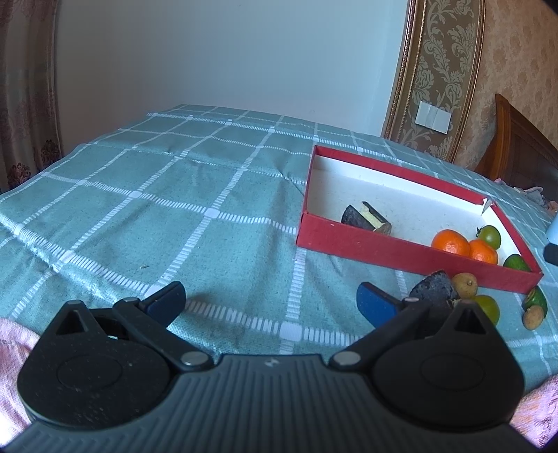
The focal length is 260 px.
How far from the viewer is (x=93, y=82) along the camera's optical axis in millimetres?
672

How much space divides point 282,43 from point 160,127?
52.0 cm

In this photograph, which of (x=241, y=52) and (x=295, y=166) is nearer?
(x=295, y=166)

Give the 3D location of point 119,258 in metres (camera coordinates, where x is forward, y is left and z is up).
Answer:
(0.174, 0.116, -0.029)

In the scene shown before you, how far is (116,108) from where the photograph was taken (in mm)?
751

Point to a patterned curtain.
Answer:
(28, 97)

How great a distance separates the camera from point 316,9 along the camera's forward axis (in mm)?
622

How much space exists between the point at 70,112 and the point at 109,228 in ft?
2.976

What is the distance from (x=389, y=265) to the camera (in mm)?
207

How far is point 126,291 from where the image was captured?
0.149 m

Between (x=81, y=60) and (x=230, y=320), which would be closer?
(x=230, y=320)

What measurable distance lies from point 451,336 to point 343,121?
0.894 m

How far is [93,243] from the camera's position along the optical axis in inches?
7.03

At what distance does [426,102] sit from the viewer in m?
0.753

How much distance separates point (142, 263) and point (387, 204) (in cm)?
28.0

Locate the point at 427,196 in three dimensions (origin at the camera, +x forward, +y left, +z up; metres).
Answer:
(0.344, -0.238, 0.036)

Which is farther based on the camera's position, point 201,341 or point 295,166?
point 295,166

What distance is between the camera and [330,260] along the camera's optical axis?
0.211 m
